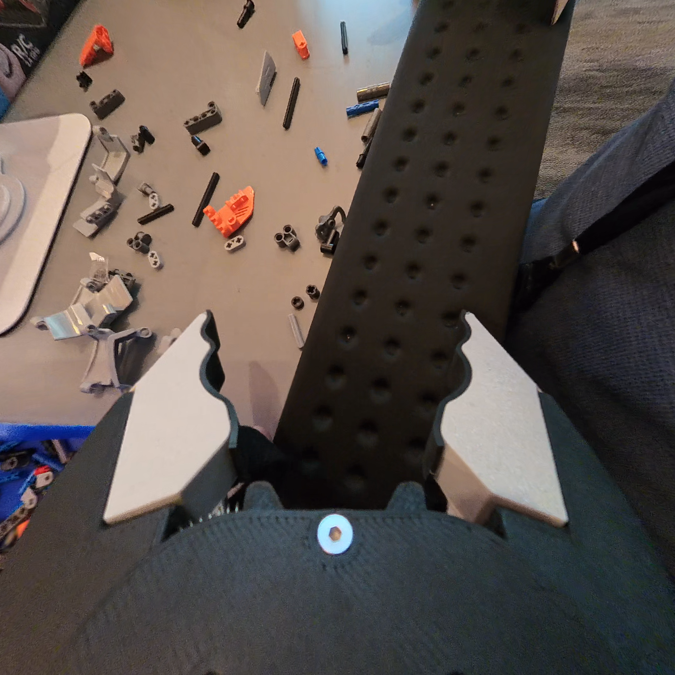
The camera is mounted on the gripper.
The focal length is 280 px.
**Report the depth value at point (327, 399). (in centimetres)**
Approx. 14.6 cm.

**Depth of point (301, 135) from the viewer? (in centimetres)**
Approx. 21.9 cm.

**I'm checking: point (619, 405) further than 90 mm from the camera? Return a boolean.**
True

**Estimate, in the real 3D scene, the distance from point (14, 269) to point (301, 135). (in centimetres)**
Approx. 27.0 cm.

